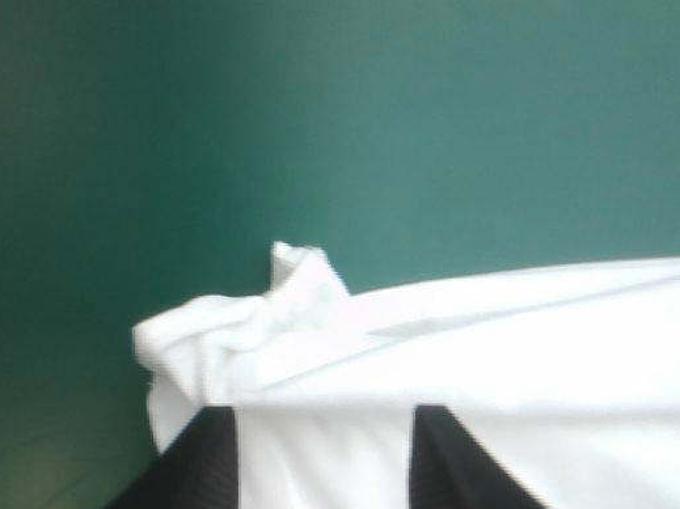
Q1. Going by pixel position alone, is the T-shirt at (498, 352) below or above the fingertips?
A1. above

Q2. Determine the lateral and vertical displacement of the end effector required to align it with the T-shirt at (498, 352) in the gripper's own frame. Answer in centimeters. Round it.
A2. 8 centimeters to the right / 6 centimeters down

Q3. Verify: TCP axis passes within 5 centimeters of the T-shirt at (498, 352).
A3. nope

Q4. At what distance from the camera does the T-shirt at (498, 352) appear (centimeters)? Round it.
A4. 29 centimeters

